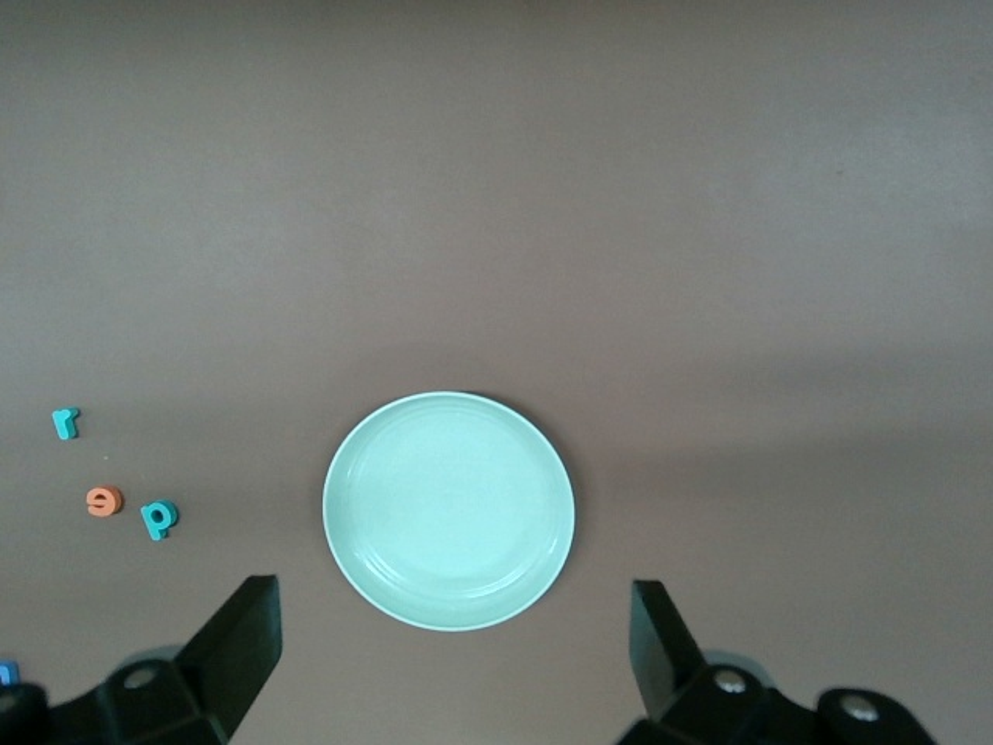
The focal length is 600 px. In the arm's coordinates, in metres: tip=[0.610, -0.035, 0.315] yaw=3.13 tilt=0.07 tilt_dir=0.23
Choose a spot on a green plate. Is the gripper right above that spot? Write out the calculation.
Green plate: at (450, 509)
Spot straight below the gripper: (509, 398)
Offset right in the picture ≈ -0.049 m
Offset up in the picture ≈ -0.093 m
Picture right, in the arm's axes = (cos(yaw), sin(yaw)) = (cos(3.13), sin(3.13)) = (-1.000, 0.012)
Picture up, in the arm's axes = (-sin(yaw), cos(yaw)) = (-0.012, -1.000)
Move = offset right × picture right + offset up × picture up = -0.049 × (-1.000, 0.012) + (-0.093) × (-0.012, -1.000) = (0.050, 0.092) m
Target = tip + move = (0.610, -0.035) + (0.050, 0.092) = (0.660, 0.057) m
Distance to move = √(0.050² + 0.092²) = 0.105 m
Lined up (within 0.02 m)? 0.105 ≥ 0.02, so no
